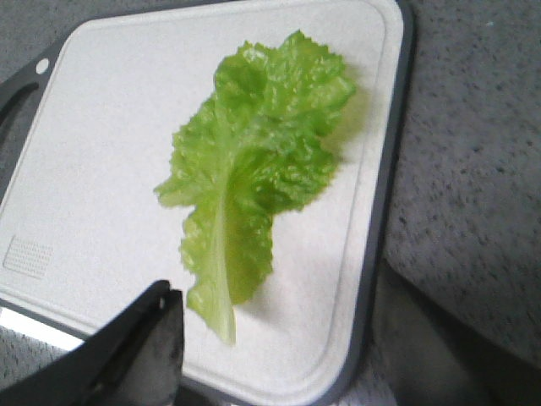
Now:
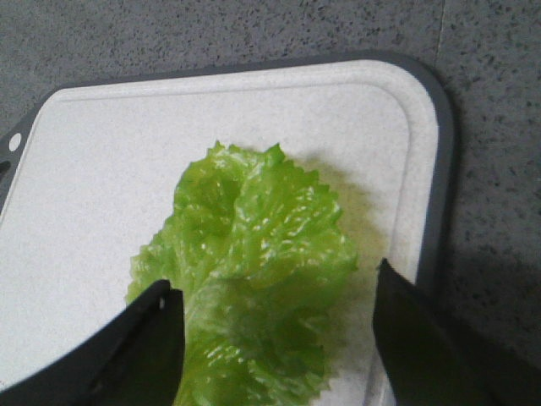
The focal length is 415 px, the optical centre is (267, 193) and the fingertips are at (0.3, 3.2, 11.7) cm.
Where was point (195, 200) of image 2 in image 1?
[232, 79]
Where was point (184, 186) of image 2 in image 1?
[222, 71]
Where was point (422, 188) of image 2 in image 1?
[393, 60]
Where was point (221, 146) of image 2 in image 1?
[249, 44]
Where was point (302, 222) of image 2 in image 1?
[317, 76]
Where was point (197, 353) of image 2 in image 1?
[239, 178]
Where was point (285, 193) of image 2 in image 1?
[305, 59]
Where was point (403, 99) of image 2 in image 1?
[380, 8]
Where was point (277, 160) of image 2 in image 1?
[299, 38]
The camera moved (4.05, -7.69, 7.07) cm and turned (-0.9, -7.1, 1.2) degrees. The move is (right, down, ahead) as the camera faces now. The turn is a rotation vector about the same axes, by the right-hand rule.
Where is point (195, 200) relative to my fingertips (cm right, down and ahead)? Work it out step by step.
Same point in image 1: (232, 79)
Lens distortion: small
With the camera's turn undone = (232, 79) rotated by (0.9, 7.1, -1.2) degrees = (281, 73)
Shift in y = 73 - 200 = -127 px
Pixels from centre = 73 - 193 = -120 px
Depth = (focal length · move down - pixels from centre · move ahead) / shift = (415 · (-7.69) - (-120) · 7.07) / (-127) = (-3191.35 - (-848.4)) / (-127) = -2342.95 / (-127) = 18.4 cm
Right of the camera = (x - centre x) · depth / focal length = (195 - 267) · 18.4 / 415 = -3.2 cm
Down from the camera = (y - centre y) · depth / focal length = (200 - 193) · 18.4 / 415 = 0.3 cm
Offset = (right, down, depth) - fingertips = (-3.2, 0.3, 18.4) - (0.3, 3.2, 11.7) = (-3.5, -2.9, 6.7) cm
Between the fingers? no
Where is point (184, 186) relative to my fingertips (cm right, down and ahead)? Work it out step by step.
Same point in image 1: (222, 71)
Lens distortion: small
With the camera's turn undone = (222, 71) rotated by (0.9, 7.1, -1.2) degrees = (271, 65)
Shift in y = 65 - 186 = -121 px
Pixels from centre = 65 - 193 = -128 px
Depth = (focal length · move down - pixels from centre · move ahead) / shift = (415 · (-7.69) - (-128) · 7.07) / (-121) = (-3191.35 - (-904.96)) / (-121) = -2286.39 / (-121) = 18.9 cm
Right of the camera = (x - centre x) · depth / focal length = (184 - 267) · 18.9 / 415 = -3.8 cm
Down from the camera = (y - centre y) · depth / focal length = (186 - 193) · 18.9 / 415 = -0.3 cm
Offset = (right, down, depth) - fingertips = (-3.8, -0.3, 18.9) - (0.3, 3.2, 11.7) = (-4.1, -3.5, 7.2) cm
Between the fingers? no
